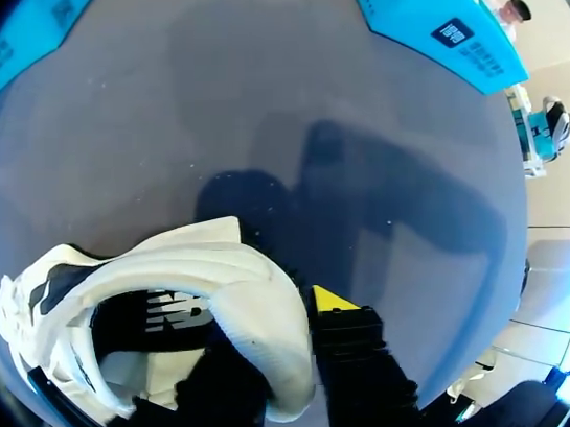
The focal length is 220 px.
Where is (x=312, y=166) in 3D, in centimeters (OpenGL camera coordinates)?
(2.2, 3.8, -17.3)

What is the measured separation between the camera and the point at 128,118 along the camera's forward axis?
5.22 inches

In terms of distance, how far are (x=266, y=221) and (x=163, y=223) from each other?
0.077m

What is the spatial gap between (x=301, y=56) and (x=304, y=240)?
17.0cm

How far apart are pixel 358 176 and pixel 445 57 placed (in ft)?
0.944

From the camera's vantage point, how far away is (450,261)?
22.5 centimetres

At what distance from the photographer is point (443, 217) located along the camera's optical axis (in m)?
0.219

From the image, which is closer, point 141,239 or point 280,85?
point 141,239

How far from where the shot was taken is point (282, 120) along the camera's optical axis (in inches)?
6.55

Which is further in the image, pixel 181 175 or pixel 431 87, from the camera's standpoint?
pixel 431 87

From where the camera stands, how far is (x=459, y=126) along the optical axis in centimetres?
23.8

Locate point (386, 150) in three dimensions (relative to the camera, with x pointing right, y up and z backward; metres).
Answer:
(0.099, 0.061, -0.194)

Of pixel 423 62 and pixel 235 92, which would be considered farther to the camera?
pixel 423 62

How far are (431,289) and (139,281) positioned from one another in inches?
11.20

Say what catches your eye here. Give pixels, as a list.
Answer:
- heel collar [263, 315]

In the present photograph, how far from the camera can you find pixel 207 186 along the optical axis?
152mm

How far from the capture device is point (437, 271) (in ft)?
0.713

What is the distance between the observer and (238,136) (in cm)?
15.8
